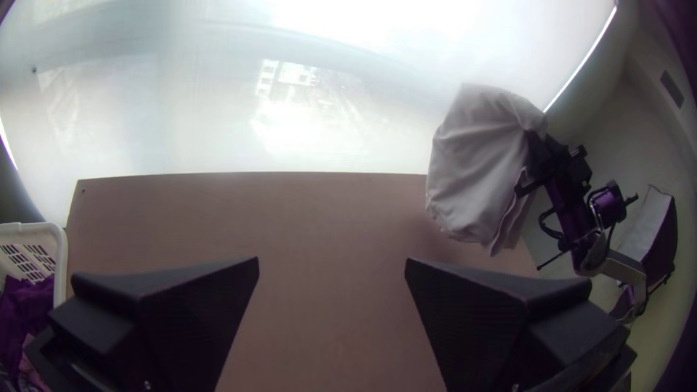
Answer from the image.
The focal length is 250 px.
From where this photo was taken, how far away is the surface at (309, 283), in millimetres? Answer in JSON.
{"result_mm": 361}
What's the depth to the surface at (522, 267), in millimetres? Answer in JSON.
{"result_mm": 612}
Of the two, the surface at (151, 182) and the surface at (434, 299), which one is farther back? Answer in JSON.
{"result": "surface at (151, 182)"}
Estimate the distance from the camera to the surface at (144, 64). (in millimetres) Answer in JSON.
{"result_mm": 314}
how far away is the surface at (372, 337) from the camera in this shot
(in millimetres) Answer in JSON.
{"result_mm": 340}
The surface at (300, 279) is how far from the camera, in millimetres? Answer in JSON.
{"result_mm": 358}
